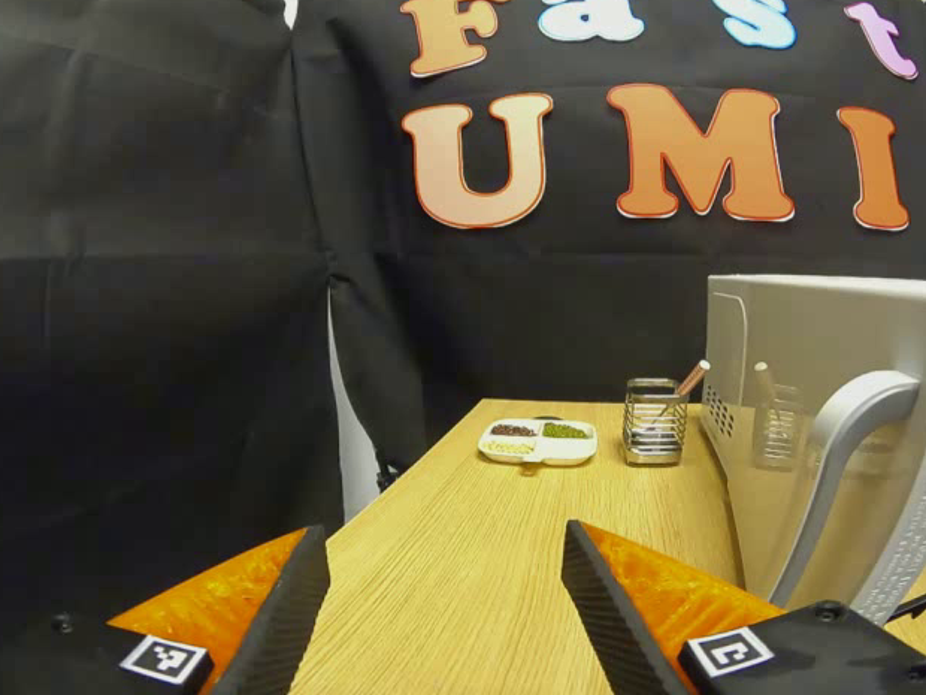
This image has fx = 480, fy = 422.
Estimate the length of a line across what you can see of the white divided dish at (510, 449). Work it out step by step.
Real size ≈ 16.7 cm
Edges: (480, 438), (596, 444)
Apparent size = √((596 - 480)² + (444 - 438)²) = 116 px
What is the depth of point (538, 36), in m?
0.860
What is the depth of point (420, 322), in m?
1.099
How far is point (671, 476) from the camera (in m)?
0.512
